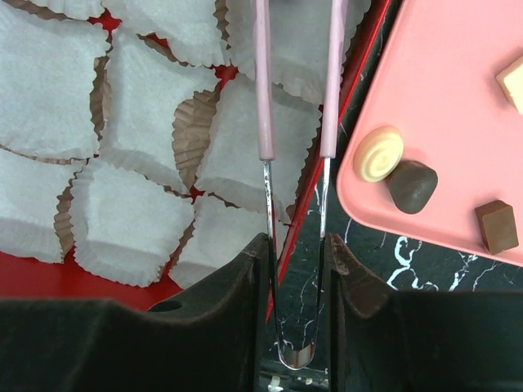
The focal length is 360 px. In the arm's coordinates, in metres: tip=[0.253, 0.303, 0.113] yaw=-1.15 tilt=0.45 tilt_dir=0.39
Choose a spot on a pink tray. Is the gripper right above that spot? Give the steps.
Pink tray: pixel (510, 157)
Going straight down, the gripper lands at: (298, 181)
Gap right in the image ≈ 0.143 m
Gap up in the image ≈ 0.006 m
Image right, in the arm's axes = (cos(yaw), sin(yaw)) = (cos(-1.15), sin(-1.15)) = (0.408, -0.913)
Image up, in the arm's axes = (-sin(yaw), cos(yaw)) = (0.913, 0.408)
Move = gap right × image right + gap up × image up = 0.143 × (0.408, -0.913) + 0.006 × (0.913, 0.408) = (0.064, -0.128) m
Goal = tip + move = (0.253, 0.303) + (0.064, -0.128) = (0.317, 0.175) m
Distance to move = √(0.064² + (-0.128)²) = 0.143 m
Lined up (within 0.02 m)? 0.143 ≥ 0.02, so no
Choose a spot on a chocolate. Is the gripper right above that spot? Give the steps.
Chocolate: pixel (493, 212)
Going straight down, the gripper lands at: (298, 181)
Gap right in the image ≈ 0.133 m
Gap up in the image ≈ -0.029 m
Image right, in the arm's axes = (cos(yaw), sin(yaw)) = (cos(-1.15), sin(-1.15)) = (0.408, -0.913)
Image up, in the arm's axes = (-sin(yaw), cos(yaw)) = (0.913, 0.408)
Move = gap right × image right + gap up × image up = 0.133 × (0.408, -0.913) + (-0.029) × (0.913, 0.408) = (0.028, -0.133) m
Goal = tip + move = (0.253, 0.303) + (0.028, -0.133) = (0.281, 0.170) m
Distance to move = √(0.028² + (-0.133)²) = 0.136 m
Lined up (within 0.02 m)? 0.136 ≥ 0.02, so no
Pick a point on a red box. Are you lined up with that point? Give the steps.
Red box: pixel (5, 275)
Going straight down, the gripper lands at: (298, 181)
Gap right in the image ≈ -0.186 m
Gap up in the image ≈ -0.057 m
Image right, in the arm's axes = (cos(yaw), sin(yaw)) = (cos(-1.15), sin(-1.15)) = (0.408, -0.913)
Image up, in the arm's axes = (-sin(yaw), cos(yaw)) = (0.913, 0.408)
Move = gap right × image right + gap up × image up = -0.186 × (0.408, -0.913) + (-0.057) × (0.913, 0.408) = (-0.128, 0.147) m
Goal = tip + move = (0.253, 0.303) + (-0.128, 0.147) = (0.125, 0.450) m
Distance to move = √((-0.128)² + 0.147²) = 0.195 m
Lined up (within 0.02 m)? 0.195 ≥ 0.02, so no
